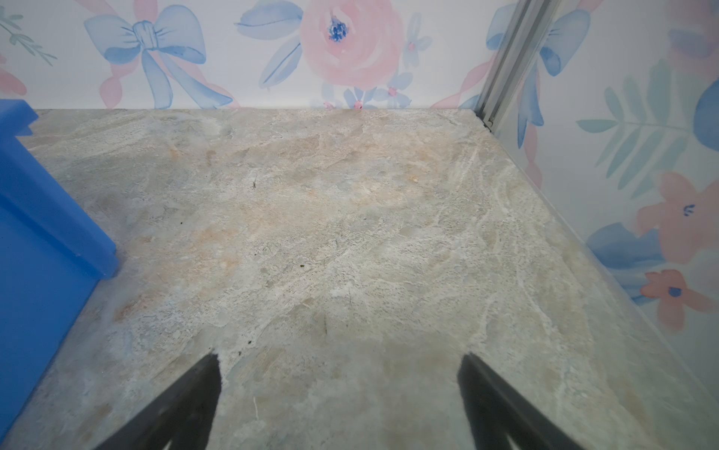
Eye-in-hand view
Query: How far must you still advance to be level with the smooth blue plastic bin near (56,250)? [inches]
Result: 3.0 inches.
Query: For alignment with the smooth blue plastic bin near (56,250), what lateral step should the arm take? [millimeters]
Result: Left 180 millimeters.
